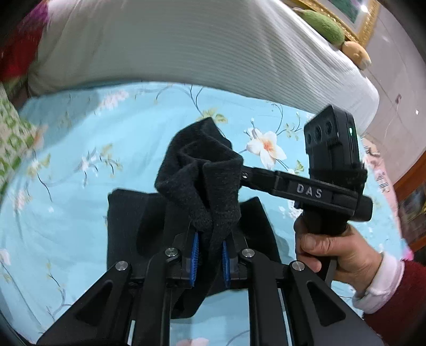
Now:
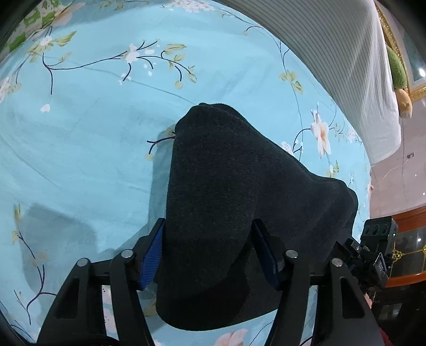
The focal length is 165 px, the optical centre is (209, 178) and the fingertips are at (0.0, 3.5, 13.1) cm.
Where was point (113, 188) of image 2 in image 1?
[91, 245]
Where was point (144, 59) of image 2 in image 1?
[92, 165]
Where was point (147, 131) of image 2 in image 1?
[101, 211]
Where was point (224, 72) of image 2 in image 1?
[141, 150]
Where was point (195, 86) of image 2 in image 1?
[122, 173]
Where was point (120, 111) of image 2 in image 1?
[86, 204]
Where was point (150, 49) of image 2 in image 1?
[93, 156]
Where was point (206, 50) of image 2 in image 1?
[126, 139]
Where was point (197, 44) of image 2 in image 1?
[120, 136]
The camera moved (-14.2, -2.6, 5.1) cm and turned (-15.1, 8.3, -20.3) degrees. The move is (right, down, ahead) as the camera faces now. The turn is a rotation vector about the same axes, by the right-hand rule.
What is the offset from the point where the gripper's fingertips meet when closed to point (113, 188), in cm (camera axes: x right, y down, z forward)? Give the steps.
In image 1: (91, 245)
Lens distortion: too large to triangulate
Depth by eye ≈ 11.6 cm
Right of the camera ≈ -7.8 cm
Down from the camera ≈ 0.8 cm
From the fingertips = (right, down, depth) - fingertips = (-7.8, 0.8, 11.6) - (0.0, 3.5, 13.1) = (-7.8, -2.7, -1.5) cm
Between the fingers? no
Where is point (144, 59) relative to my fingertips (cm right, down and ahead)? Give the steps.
In image 1: (92, 165)
Lens distortion: too large to triangulate
Depth by eye ≈ 13.3 cm
Right of the camera ≈ -7.0 cm
Down from the camera ≈ -12.9 cm
From the fingertips = (right, down, depth) - fingertips = (-7.0, -12.9, 13.3) - (0.0, 3.5, 13.1) = (-7.0, -16.4, 0.2) cm
Between the fingers? no
